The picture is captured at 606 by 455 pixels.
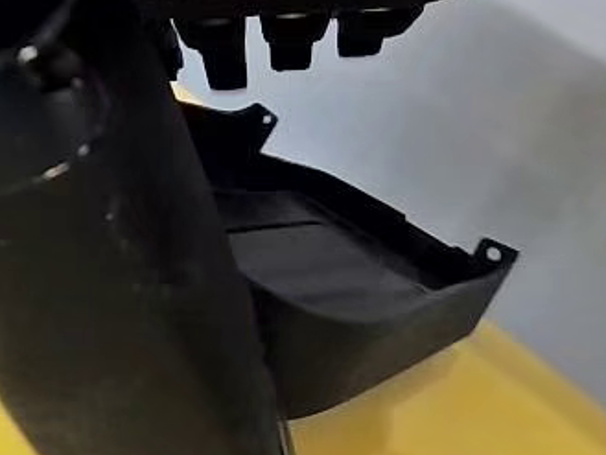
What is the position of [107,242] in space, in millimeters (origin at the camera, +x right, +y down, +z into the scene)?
(-20, 1, 55)

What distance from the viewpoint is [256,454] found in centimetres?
7.4

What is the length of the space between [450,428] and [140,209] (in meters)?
0.16

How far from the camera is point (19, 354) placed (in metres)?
0.06

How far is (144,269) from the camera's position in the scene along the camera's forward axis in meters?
0.06

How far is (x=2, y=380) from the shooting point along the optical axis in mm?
64

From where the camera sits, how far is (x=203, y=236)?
0.06m

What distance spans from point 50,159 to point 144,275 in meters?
0.01

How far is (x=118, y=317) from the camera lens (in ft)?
0.19

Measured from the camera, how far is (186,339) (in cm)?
6.2

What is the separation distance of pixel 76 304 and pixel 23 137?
19mm

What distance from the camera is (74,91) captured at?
0.05 meters

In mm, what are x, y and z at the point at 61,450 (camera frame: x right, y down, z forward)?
(-31, 29, 70)

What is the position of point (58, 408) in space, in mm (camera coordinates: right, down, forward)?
(-30, 22, 66)

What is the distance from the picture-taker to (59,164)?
0.166 feet
